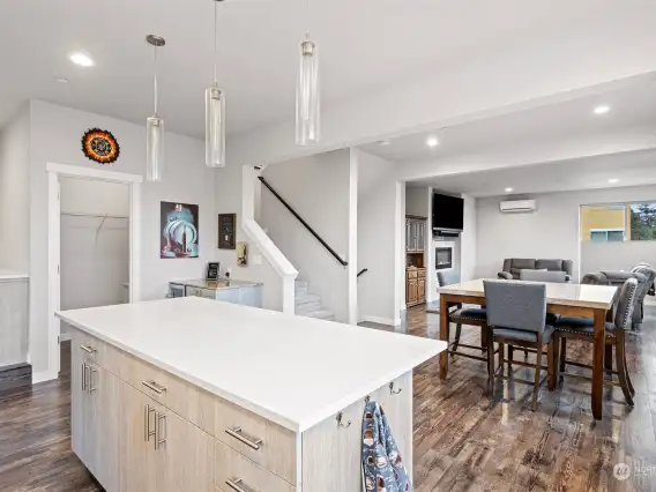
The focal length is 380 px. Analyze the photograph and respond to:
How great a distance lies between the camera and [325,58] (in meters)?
2.76

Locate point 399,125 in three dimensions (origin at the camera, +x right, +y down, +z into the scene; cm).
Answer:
(59, -100, 314)

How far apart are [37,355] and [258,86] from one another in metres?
3.24

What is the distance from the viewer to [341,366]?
52.7 inches

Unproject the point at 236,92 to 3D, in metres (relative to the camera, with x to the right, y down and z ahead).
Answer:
(-0.82, -1.37, 3.40)

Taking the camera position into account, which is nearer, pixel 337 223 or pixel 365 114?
pixel 365 114

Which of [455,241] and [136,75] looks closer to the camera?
[136,75]

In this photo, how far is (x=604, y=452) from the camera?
2.33m

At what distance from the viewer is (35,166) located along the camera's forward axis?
358 cm

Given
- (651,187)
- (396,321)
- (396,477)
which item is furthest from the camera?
(651,187)

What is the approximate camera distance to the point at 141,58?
2.76m

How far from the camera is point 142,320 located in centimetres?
212

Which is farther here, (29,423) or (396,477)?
(29,423)

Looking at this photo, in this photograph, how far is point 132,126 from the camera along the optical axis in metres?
4.27

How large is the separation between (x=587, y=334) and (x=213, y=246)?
4.18m

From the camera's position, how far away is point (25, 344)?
141 inches

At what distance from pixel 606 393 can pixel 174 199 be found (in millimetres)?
4843

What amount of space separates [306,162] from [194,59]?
9.54 feet

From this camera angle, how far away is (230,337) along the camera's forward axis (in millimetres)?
1749

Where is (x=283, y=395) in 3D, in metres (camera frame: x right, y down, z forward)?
(-0.13, 0.43, 1.09)

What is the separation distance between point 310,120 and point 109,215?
15.7ft

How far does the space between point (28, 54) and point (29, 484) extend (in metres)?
2.79

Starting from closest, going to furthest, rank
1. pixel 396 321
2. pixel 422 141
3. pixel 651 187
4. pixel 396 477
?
pixel 396 477 → pixel 422 141 → pixel 396 321 → pixel 651 187
